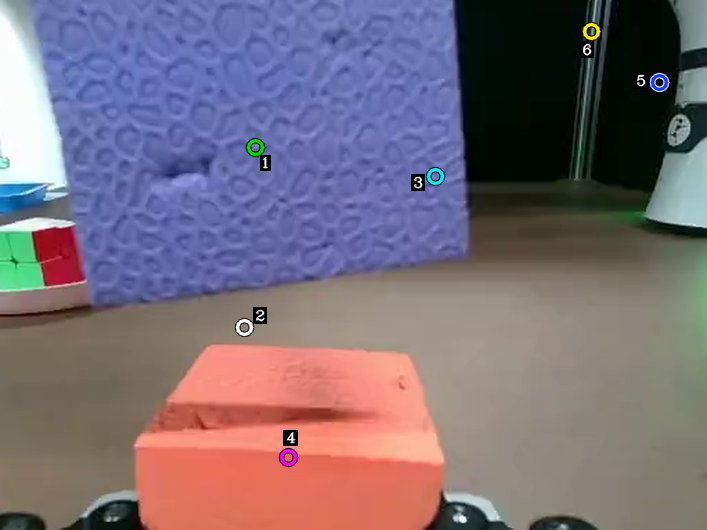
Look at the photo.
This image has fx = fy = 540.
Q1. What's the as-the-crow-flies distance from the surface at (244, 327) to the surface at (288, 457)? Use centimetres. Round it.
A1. 26

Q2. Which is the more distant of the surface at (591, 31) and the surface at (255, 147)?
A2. surface at (591, 31)

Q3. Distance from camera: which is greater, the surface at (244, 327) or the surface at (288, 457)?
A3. surface at (244, 327)

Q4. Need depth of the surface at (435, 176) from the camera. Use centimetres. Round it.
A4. 9

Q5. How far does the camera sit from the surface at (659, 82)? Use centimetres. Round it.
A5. 107

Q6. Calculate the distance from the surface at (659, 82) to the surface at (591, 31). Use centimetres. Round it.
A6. 24

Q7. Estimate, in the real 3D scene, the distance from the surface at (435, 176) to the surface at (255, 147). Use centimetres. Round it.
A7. 3

